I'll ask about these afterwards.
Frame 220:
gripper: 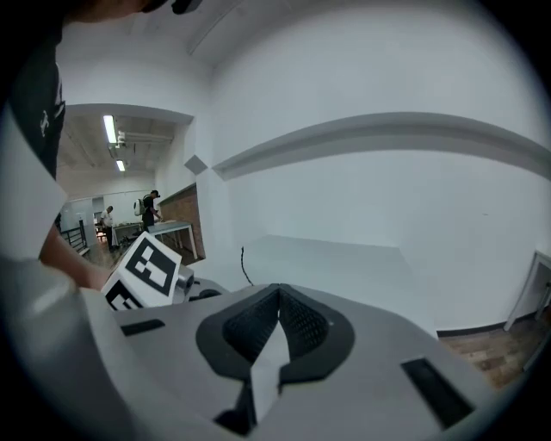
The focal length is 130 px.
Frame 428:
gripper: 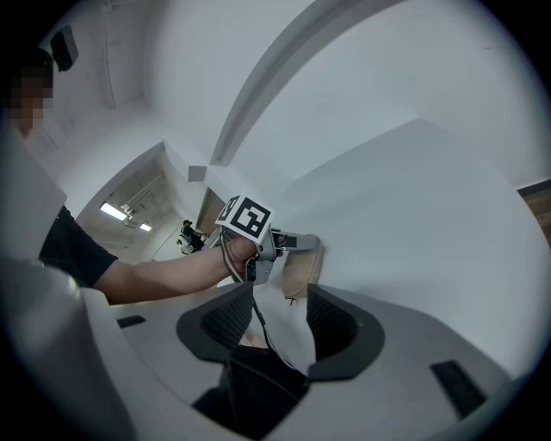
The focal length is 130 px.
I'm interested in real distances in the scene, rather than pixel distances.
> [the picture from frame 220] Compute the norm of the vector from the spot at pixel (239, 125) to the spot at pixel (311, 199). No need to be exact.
94cm
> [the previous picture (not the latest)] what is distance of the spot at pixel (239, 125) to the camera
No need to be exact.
103cm
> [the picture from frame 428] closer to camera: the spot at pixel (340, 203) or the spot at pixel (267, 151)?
The spot at pixel (340, 203)
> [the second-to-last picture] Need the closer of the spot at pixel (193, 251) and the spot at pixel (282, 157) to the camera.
The spot at pixel (282, 157)
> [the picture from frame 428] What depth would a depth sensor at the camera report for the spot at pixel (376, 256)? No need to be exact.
21cm
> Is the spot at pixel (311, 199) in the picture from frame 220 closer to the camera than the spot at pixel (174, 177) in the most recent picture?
Yes
